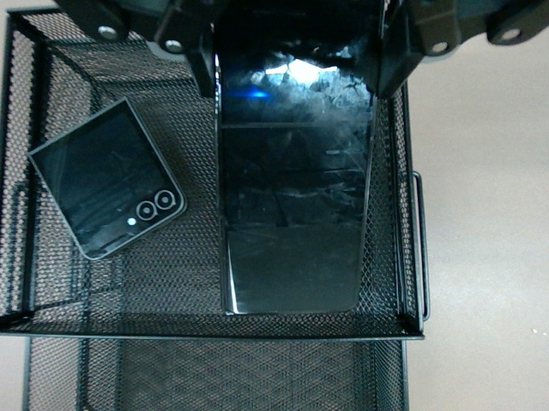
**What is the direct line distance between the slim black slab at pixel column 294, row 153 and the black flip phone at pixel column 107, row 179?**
My estimate is 130 mm.

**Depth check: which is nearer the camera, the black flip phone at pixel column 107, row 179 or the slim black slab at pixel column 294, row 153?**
The slim black slab is nearer the lens.

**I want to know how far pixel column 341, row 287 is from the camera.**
Pixel column 341, row 287 sits about 157 mm away.

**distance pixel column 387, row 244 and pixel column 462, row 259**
roughly 169 mm

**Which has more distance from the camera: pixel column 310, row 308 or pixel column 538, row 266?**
Pixel column 538, row 266 is more distant.

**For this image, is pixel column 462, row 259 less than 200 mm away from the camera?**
No

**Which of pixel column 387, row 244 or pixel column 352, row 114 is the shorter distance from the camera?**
The nearer one is pixel column 352, row 114.

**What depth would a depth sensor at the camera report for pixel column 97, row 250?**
Around 203 mm.

